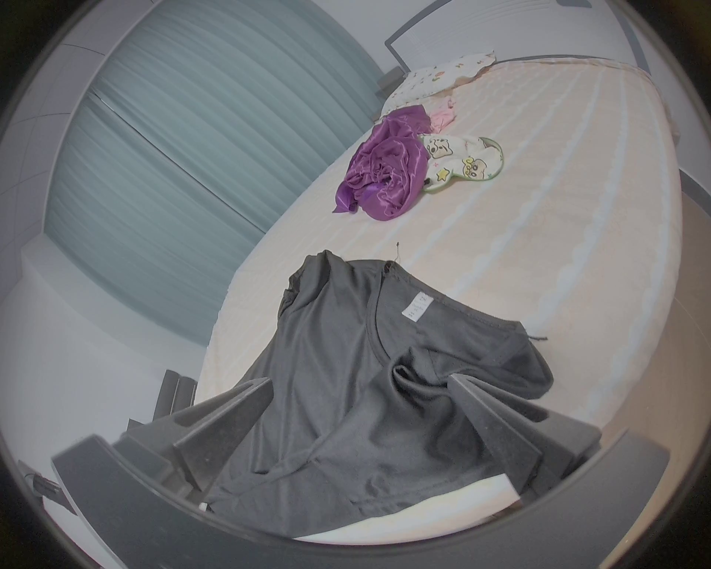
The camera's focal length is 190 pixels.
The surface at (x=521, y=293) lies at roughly 13.2 centimeters from the camera.
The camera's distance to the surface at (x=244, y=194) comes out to 132.0 centimeters.
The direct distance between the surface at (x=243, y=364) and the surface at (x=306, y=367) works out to 26.2 centimeters.
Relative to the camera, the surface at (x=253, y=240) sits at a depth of 153.1 centimeters.
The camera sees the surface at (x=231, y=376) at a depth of 40.7 centimeters.
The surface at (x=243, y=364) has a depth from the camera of 39.6 centimeters.
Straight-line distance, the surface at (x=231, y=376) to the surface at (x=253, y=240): 140.5 centimeters.
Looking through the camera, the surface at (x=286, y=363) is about 27.8 centimeters away.
